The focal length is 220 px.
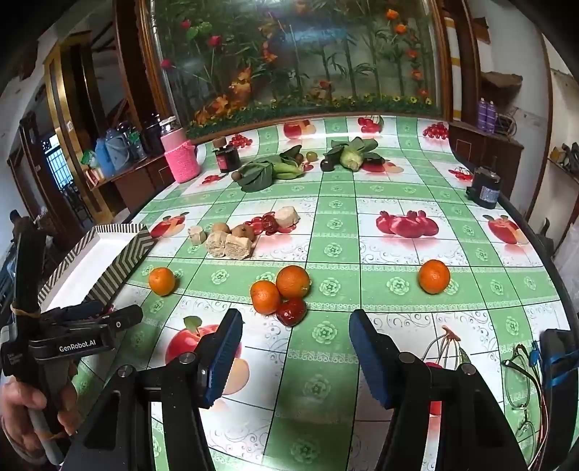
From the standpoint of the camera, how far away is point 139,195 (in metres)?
1.367

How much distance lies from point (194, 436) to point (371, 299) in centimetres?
18.5

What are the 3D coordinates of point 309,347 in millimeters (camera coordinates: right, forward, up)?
(15, 172, -73)

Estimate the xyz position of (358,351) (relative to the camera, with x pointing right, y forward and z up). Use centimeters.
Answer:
(3.3, 9.8, -4.5)

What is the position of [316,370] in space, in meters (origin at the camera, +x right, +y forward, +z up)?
(0.020, 0.156, -0.087)

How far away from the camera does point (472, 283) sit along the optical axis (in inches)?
7.11

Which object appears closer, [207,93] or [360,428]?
[360,428]

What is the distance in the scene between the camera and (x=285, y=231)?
0.954 ft

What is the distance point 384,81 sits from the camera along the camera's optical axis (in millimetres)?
938

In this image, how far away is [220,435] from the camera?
4.88 inches

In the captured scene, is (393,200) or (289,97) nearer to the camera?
(393,200)

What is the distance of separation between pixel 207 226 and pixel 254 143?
1.269 ft

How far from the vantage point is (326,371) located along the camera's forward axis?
0.154 metres

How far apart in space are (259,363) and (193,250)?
19.9 cm

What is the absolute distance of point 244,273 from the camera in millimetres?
248

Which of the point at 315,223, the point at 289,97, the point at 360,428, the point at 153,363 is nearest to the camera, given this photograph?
the point at 360,428

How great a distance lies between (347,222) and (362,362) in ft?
0.723

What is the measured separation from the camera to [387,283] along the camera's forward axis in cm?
20.7

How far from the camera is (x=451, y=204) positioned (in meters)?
0.287

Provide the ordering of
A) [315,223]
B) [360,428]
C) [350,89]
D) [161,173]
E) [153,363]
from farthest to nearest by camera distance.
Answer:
[161,173]
[350,89]
[315,223]
[153,363]
[360,428]

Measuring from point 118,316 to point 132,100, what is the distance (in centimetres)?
173.5

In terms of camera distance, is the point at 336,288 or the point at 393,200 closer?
the point at 336,288

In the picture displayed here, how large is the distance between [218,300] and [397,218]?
249mm
